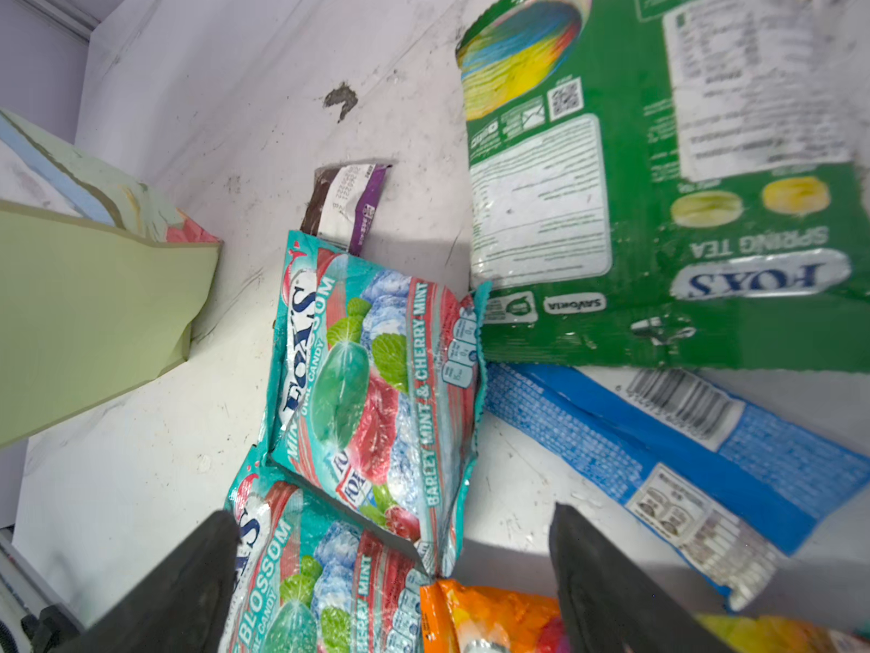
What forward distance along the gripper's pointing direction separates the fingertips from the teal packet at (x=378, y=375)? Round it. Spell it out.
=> seven centimetres
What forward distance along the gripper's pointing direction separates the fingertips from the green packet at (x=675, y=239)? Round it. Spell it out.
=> six centimetres
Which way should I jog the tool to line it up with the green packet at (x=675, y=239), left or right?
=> right
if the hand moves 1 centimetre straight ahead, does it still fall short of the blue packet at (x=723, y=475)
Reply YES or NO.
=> YES
